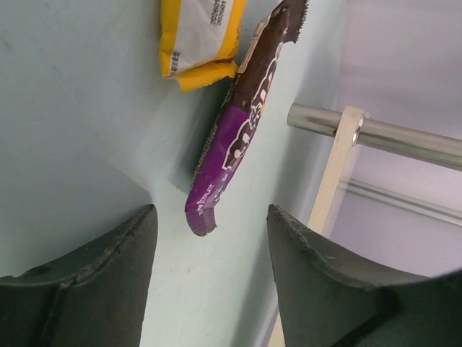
* **remaining gripper advance to the yellow packet @ (200, 36):** 3 centimeters
* **the purple packet @ (236, 137) side relative to gripper (left/right):** Right
* **the purple packet @ (236, 137) forward separation from fingertips along the gripper's pointing direction:** 3 centimeters
